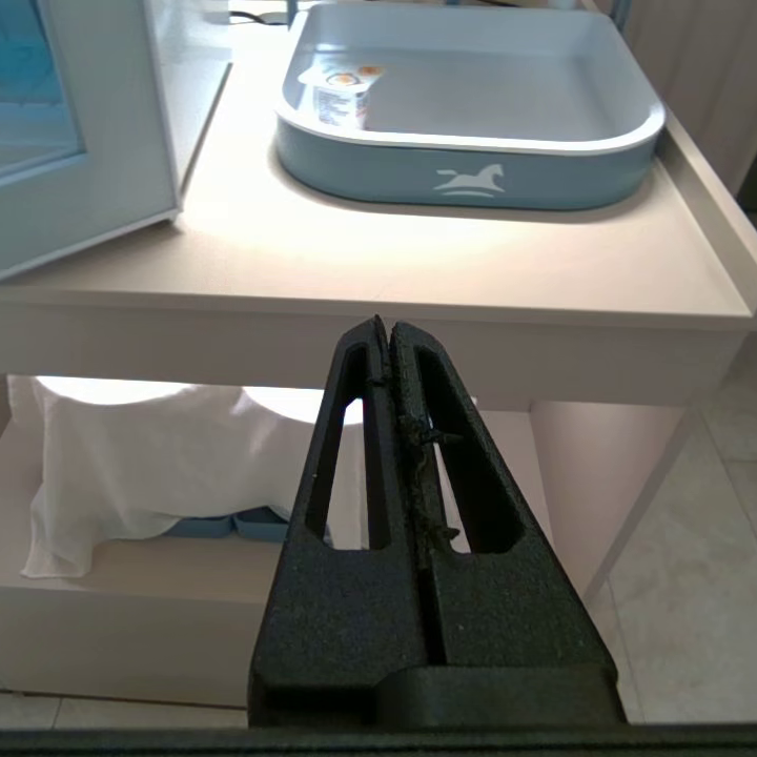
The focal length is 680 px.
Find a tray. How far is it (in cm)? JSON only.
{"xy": [513, 106], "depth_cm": 70.6}
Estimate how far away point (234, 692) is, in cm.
108.5
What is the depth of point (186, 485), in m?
0.822
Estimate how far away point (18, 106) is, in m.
0.579
